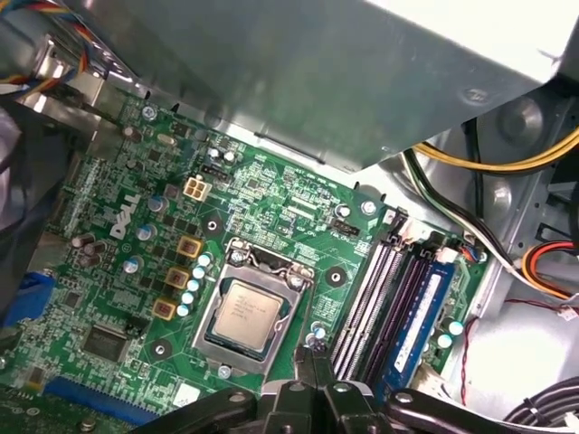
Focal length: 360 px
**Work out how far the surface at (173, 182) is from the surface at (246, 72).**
Approximately 0.098 m.

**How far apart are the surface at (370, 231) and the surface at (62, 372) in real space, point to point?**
Approximately 0.190 m.

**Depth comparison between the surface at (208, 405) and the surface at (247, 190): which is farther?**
The surface at (247, 190).

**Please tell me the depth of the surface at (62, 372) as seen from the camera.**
Approximately 0.197 m.

